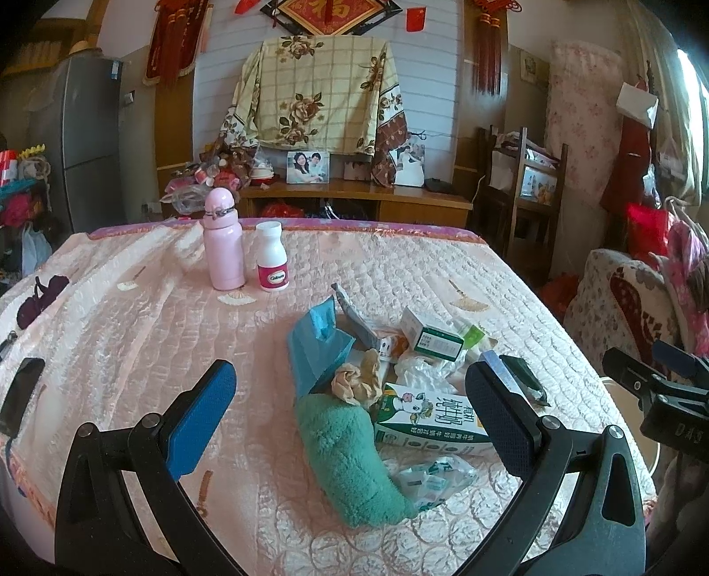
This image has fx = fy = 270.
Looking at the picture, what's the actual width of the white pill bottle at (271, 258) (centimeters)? about 4.7 cm
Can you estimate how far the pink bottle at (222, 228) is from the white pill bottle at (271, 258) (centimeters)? about 9.2 cm
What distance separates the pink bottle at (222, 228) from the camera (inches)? about 14.9 in
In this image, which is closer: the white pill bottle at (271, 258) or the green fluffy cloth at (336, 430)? the green fluffy cloth
